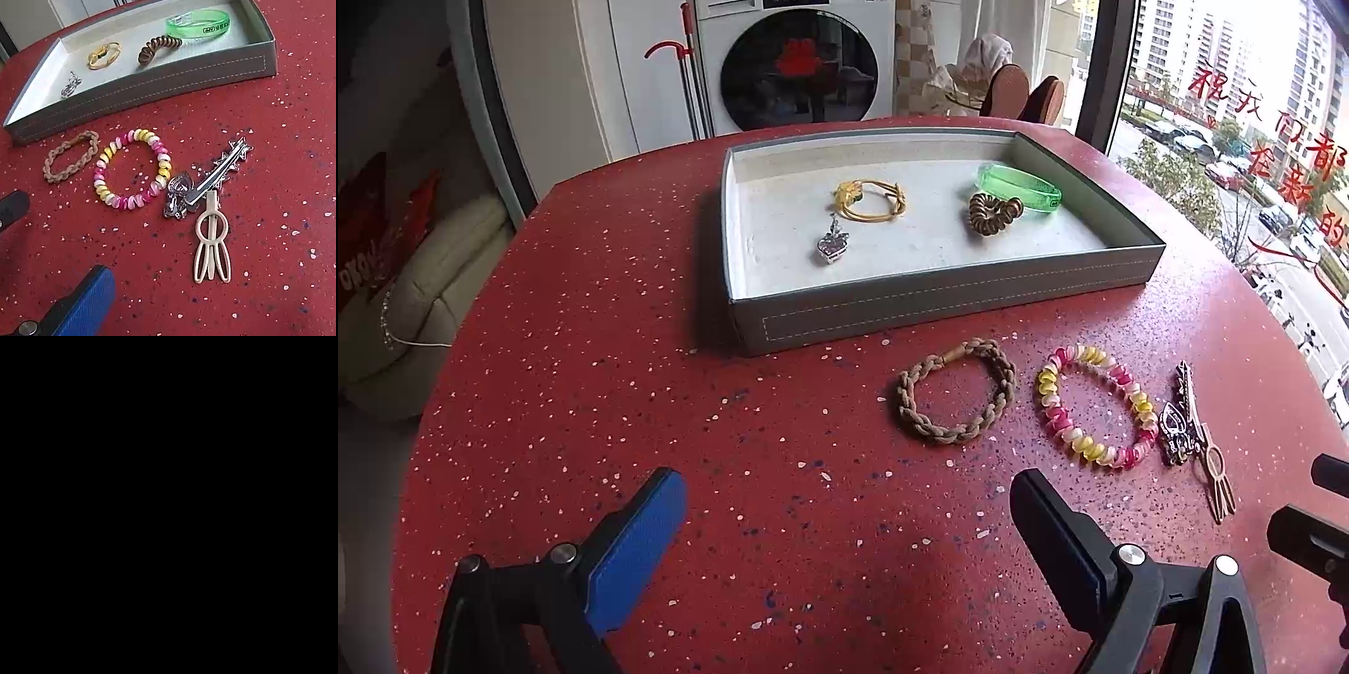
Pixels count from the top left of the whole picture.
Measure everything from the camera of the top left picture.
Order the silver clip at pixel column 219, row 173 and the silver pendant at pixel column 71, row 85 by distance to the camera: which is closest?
The silver clip

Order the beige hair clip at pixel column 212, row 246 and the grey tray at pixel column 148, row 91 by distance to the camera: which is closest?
The beige hair clip

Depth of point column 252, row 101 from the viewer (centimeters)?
About 21.6 cm

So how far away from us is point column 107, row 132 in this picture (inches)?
About 10.0 in

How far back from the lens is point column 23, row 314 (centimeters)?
About 17.5 cm

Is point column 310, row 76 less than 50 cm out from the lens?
Yep

